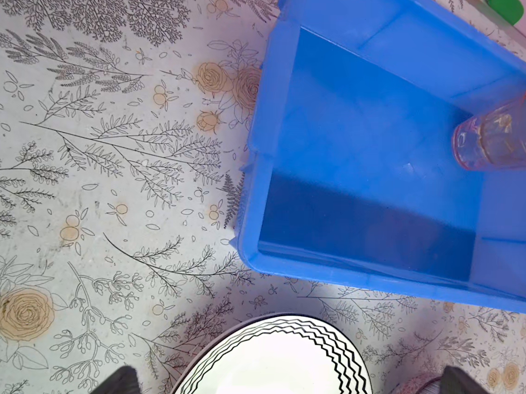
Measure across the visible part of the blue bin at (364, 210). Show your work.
Real span ≈ 24.2 cm
Edge pixels: (389, 292), (434, 2)
Apparent span = √((434 - 389)² + (292 - 2)²) = 293 px
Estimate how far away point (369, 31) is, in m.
0.316
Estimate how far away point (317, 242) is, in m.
0.338
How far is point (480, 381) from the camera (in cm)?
44.9
